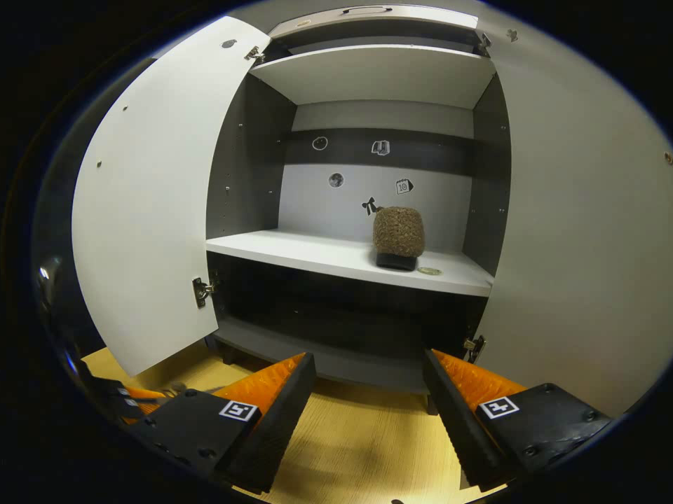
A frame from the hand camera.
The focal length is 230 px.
> How far back from the lens is the spot at (431, 248) in centimeters?
48.5
> What's the range from the camera to the shoe cabinet @ (366, 210) in centimeters?
53.8
> How far is the spot at (542, 283) from where the picture was taken in centimeters?
12.8
